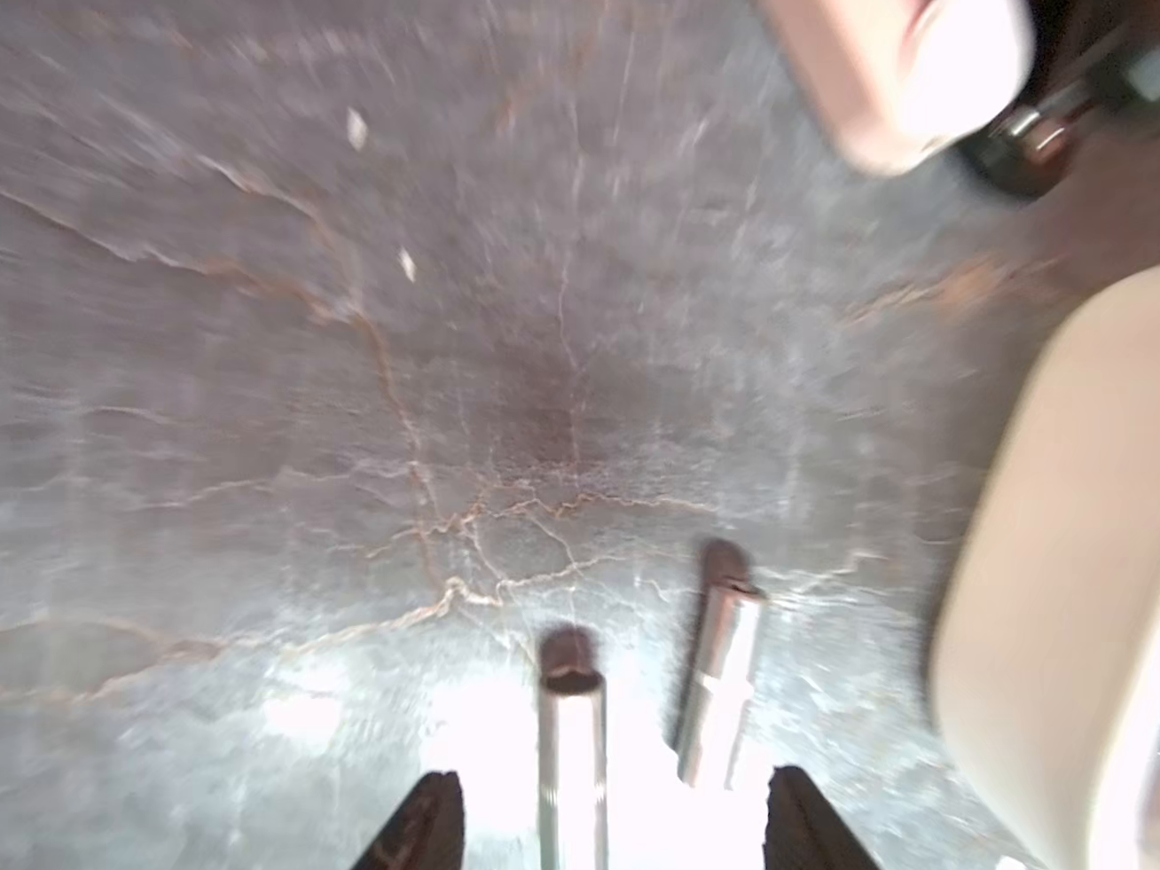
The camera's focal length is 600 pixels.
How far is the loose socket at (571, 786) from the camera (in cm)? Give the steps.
Physical span ~ 1.6 cm
Edge pixels: (539, 786), (605, 786)
Apparent span = 605 - 539 = 66 px
Depth = focal length * physical span / apparent span = 600 * 1.6 / 66 = 14.5 cm
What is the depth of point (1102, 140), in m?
0.162
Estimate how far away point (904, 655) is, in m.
0.168
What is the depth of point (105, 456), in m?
0.133
